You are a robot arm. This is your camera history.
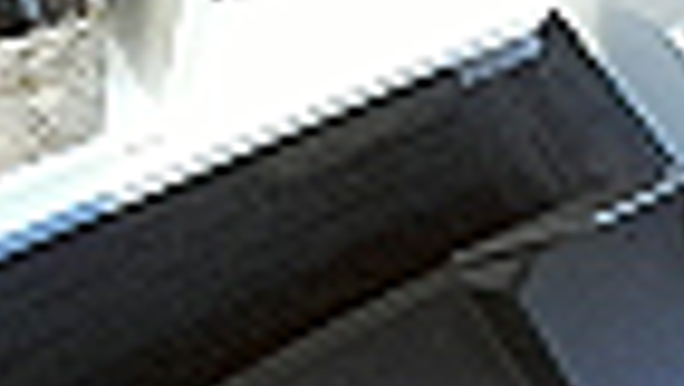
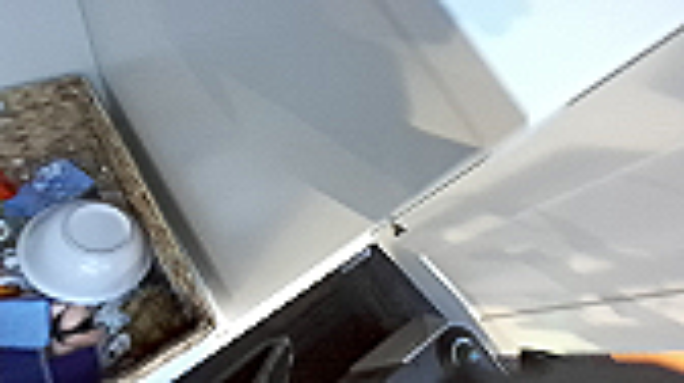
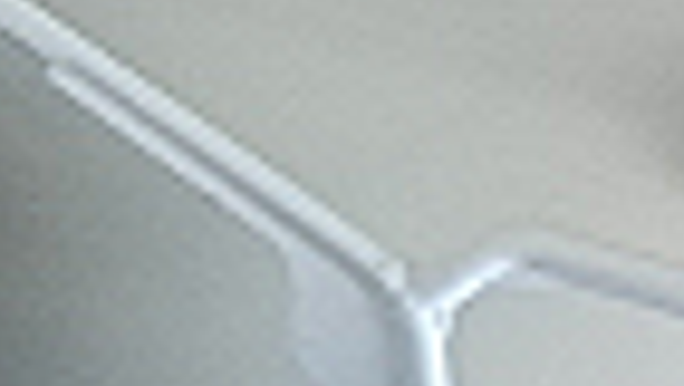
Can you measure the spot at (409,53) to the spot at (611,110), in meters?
Roughly 0.052 metres.
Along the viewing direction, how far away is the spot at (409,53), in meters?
The camera is 0.215 metres from the spot at (409,53).
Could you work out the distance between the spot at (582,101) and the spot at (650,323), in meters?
About 0.054 metres.
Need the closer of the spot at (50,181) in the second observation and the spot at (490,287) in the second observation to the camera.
Pretty sure it's the spot at (50,181) in the second observation.
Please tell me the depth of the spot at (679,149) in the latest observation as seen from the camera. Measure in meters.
0.194 metres, roughly.
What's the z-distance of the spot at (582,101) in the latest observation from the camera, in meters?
Somewhere near 0.202 metres.
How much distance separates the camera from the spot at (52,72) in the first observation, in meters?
I'd estimate 0.511 metres.
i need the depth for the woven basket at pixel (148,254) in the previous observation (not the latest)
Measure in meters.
Maybe 0.631 metres.
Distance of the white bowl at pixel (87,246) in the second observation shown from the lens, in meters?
That's 0.559 metres.
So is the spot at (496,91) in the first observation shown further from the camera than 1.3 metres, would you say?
no
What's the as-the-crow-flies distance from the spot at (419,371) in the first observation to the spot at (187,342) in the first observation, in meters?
I get 0.257 metres.
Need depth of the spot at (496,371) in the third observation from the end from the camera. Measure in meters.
About 0.550 metres from the camera.
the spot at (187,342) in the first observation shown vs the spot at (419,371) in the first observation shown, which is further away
The spot at (187,342) in the first observation shown.
